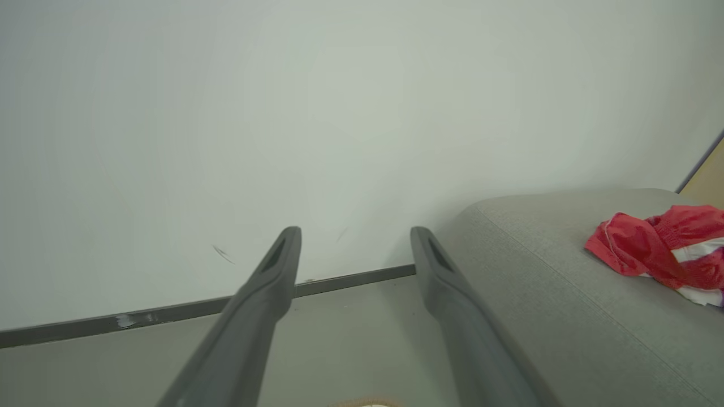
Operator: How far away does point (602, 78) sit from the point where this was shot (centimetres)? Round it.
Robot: 68 centimetres
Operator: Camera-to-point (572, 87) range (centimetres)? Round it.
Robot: 66 centimetres
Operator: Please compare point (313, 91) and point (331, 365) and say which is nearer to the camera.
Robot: point (313, 91)
